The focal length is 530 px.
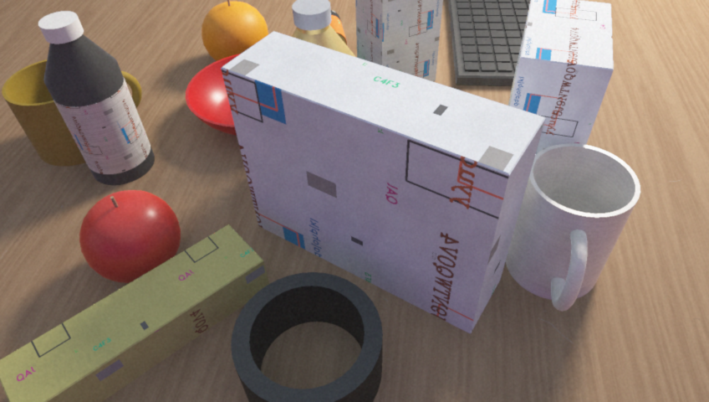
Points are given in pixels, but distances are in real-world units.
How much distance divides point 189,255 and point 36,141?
0.241 m

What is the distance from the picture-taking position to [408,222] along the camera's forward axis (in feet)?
1.173

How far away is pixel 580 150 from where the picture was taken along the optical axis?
1.315 feet

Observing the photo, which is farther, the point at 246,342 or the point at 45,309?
the point at 45,309

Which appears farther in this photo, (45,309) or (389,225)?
(45,309)

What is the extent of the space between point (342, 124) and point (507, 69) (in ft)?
1.170

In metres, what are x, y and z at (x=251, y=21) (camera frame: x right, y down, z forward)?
(-0.121, -0.209, 0.623)

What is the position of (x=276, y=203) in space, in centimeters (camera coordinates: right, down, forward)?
(-6.4, 0.2, 43.9)

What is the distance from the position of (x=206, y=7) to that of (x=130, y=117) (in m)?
0.354

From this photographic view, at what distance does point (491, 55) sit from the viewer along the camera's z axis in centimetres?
63.9

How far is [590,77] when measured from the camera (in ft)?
1.203

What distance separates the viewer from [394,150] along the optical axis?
321mm

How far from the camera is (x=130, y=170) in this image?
52.1 centimetres

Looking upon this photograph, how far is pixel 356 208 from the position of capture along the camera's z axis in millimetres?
381

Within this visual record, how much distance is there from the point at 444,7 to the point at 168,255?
0.543 metres

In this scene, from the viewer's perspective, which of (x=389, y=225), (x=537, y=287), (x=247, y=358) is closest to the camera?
(x=247, y=358)

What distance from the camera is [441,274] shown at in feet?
1.227

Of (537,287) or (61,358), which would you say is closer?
(61,358)

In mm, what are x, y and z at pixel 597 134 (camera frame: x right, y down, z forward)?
(254, -70, 559)

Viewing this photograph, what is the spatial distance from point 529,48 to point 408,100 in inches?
4.43

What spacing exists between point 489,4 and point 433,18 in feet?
0.651

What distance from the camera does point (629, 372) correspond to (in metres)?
0.377

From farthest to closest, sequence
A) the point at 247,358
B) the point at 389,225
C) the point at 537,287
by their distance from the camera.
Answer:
the point at 537,287 → the point at 389,225 → the point at 247,358
